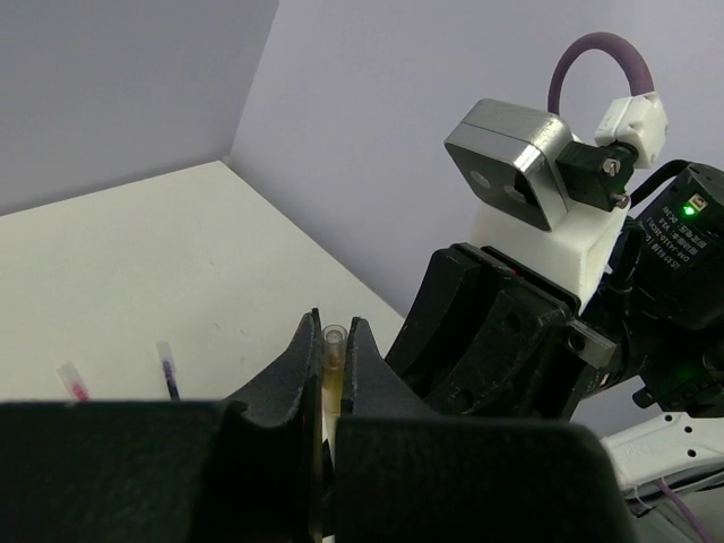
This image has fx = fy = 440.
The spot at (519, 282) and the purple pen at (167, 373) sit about 490 mm from each other.
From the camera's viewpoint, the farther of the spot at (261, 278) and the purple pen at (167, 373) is the spot at (261, 278).
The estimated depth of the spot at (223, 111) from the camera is 815 mm.
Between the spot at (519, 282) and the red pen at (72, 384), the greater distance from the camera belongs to the red pen at (72, 384).
